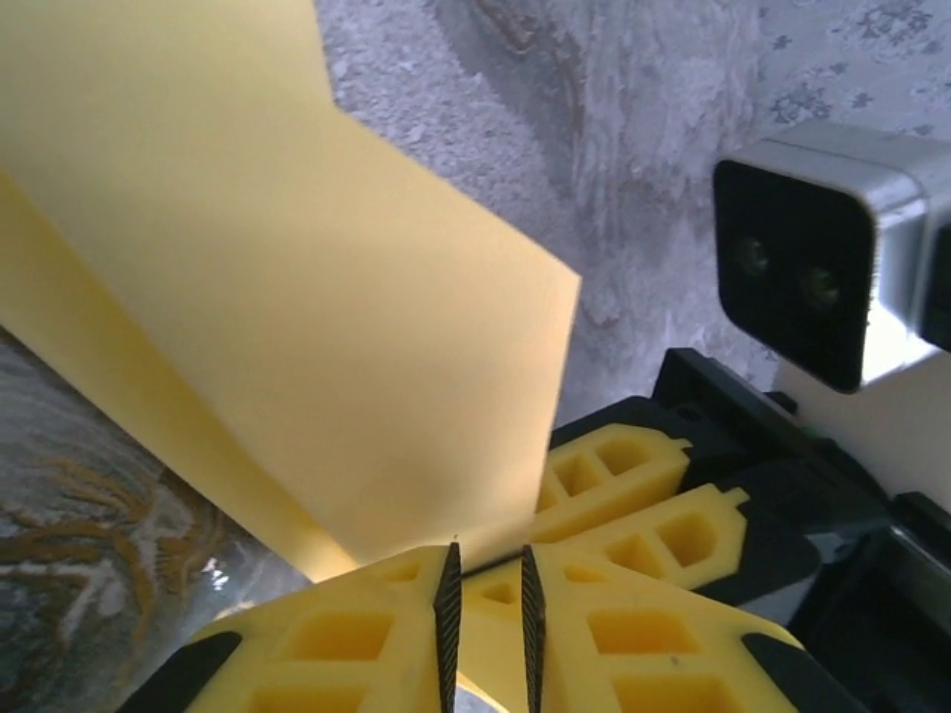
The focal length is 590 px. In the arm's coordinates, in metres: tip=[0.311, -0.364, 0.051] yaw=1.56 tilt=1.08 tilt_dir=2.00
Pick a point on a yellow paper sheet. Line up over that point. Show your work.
Yellow paper sheet: at (391, 444)
Going straight down, the gripper lands at: (331, 534)
Gap right in the image ≈ -0.018 m (measured parallel to the ground, though from here the point appears right of the landing spot)
Gap up in the image ≈ 0.024 m
Image right, in the arm's axes = (cos(yaw), sin(yaw)) = (cos(1.56), sin(1.56)) = (0.011, 1.000)
Image up, in the arm's axes = (-sin(yaw), cos(yaw)) = (-1.000, 0.011)
Move = gap right · image right + gap up · image up = -0.018 · (0.011, 1.000) + 0.024 · (-1.000, 0.011) = (-0.024, -0.018) m
Target = tip + move = (0.311, -0.364) + (-0.024, -0.018) = (0.287, -0.382) m
Distance to move = √((-0.024)² + (-0.018)²) = 0.030 m
Lined up before moving (within 0.02 m)? 0.030 ≥ 0.02, so no
